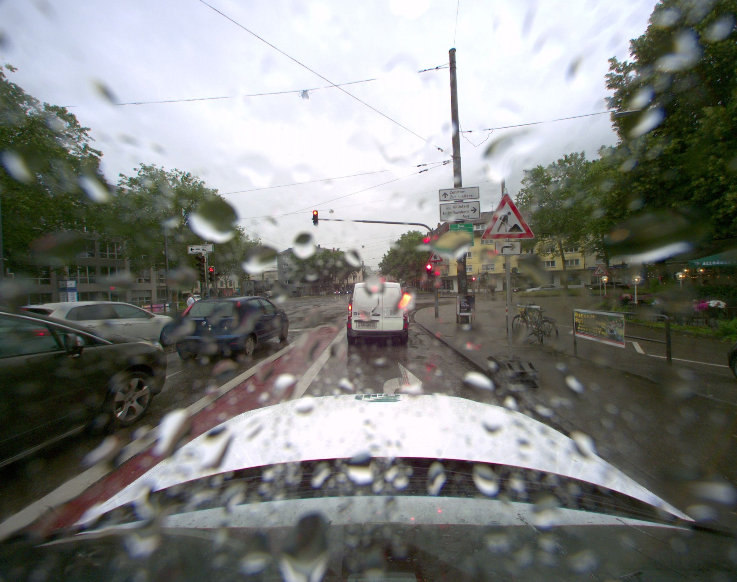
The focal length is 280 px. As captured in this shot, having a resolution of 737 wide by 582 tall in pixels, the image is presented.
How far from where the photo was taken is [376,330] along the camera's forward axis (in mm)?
7467

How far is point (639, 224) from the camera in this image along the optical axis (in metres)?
16.7

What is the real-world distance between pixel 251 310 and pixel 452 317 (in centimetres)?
1142

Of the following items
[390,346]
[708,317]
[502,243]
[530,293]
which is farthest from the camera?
[530,293]

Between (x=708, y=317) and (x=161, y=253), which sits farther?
(x=161, y=253)

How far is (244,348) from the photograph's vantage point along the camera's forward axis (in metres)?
6.25

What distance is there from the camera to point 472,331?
12057 mm

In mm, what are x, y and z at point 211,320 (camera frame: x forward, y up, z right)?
(6160, -680, -3615)

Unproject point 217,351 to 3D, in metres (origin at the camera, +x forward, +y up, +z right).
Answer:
(6.05, -1.34, -3.42)

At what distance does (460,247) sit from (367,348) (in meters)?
6.93

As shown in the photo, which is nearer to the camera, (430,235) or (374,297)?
(374,297)

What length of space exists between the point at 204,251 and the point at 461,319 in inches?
558

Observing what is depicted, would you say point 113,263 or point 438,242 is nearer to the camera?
point 438,242

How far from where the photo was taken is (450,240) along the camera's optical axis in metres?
12.0

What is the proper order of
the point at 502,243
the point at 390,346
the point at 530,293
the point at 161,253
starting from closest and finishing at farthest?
the point at 502,243 < the point at 390,346 < the point at 530,293 < the point at 161,253

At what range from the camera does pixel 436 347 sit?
284 inches

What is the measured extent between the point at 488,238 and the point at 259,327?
5576mm

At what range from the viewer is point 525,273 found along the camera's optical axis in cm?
5374

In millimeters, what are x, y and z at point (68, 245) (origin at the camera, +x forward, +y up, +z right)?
(33195, 5161, -36698)

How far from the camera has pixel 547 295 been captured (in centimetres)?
3267

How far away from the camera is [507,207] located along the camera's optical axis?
4.42 metres

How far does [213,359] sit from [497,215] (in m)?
6.27

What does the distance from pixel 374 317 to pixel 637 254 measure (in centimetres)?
1808
